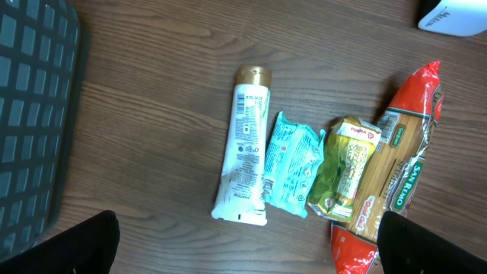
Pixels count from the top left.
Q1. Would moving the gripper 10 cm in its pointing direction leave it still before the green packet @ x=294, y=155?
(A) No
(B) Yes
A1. B

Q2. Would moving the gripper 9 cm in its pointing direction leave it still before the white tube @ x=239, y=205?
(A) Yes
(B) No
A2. A

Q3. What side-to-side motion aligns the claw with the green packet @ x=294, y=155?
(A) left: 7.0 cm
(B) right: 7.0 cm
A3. B

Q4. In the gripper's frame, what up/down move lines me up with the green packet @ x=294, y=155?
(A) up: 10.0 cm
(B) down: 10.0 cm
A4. B

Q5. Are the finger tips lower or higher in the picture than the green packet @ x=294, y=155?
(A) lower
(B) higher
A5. A

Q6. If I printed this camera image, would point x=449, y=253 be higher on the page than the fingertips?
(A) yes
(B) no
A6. B

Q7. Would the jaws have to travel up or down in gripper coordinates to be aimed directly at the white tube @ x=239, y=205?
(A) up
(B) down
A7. B

